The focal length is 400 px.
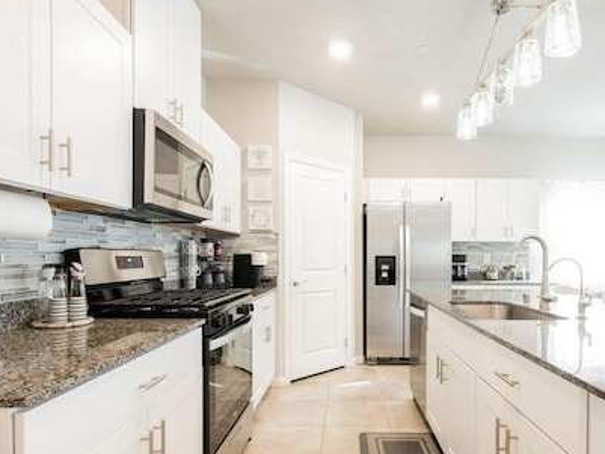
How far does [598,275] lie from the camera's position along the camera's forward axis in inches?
178

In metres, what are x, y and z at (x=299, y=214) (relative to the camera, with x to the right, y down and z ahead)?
(0.00, -0.09, 3.64)

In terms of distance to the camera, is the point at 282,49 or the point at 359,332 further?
the point at 359,332

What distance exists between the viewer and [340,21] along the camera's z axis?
2.67m

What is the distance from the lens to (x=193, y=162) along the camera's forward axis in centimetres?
219

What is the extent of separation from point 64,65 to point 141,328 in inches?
34.4

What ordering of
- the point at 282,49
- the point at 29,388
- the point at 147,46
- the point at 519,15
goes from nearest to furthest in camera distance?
the point at 29,388
the point at 147,46
the point at 519,15
the point at 282,49

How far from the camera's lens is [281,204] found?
3.54 metres

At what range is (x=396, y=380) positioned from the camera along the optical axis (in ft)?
11.1

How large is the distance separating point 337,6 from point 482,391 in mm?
2295

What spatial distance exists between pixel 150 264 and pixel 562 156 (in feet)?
16.3

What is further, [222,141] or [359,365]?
[359,365]

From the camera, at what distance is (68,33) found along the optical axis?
1.40 m

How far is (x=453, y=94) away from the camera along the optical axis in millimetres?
3695

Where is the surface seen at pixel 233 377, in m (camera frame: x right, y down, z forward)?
(-0.33, 0.75, 1.95)

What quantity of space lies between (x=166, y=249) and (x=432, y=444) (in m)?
2.08

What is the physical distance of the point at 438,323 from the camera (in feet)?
6.94

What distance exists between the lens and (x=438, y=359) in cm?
209

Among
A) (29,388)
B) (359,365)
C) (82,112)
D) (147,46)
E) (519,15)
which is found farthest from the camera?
(359,365)

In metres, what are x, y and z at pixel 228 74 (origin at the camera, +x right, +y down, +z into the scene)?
(-0.60, -1.27, 3.57)

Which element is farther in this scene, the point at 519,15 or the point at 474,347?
the point at 519,15

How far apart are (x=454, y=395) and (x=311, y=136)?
108 inches

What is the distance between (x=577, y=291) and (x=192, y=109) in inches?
114
